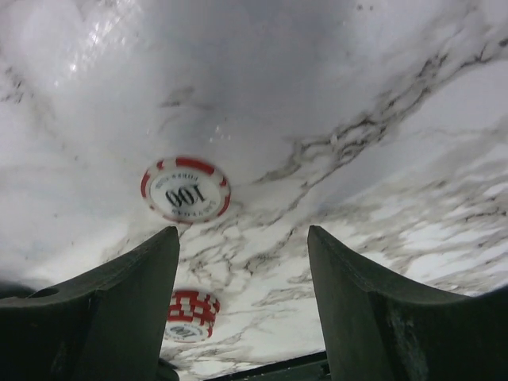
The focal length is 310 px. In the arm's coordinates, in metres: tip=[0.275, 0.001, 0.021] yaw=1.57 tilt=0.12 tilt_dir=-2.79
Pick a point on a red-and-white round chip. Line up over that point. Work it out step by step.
Red-and-white round chip: at (184, 188)
Where the gripper would land: (244, 218)
Gap right in the image ≈ -0.026 m
Gap up in the image ≈ 0.021 m
Image right, in the arm's axes = (cos(yaw), sin(yaw)) = (cos(1.57), sin(1.57)) = (0.001, 1.000)
Image up, in the arm's axes = (-sin(yaw), cos(yaw)) = (-1.000, 0.001)
Move = gap right × image right + gap up × image up = -0.026 × (0.001, 1.000) + 0.021 × (-1.000, 0.001) = (-0.021, -0.026) m
Goal = tip + move = (0.275, 0.001) + (-0.021, -0.026) = (0.254, -0.025) m
Distance to move = √((-0.021)² + (-0.026)²) = 0.033 m
Lined up before moving (within 0.02 m)? 0.033 ≥ 0.02, so no
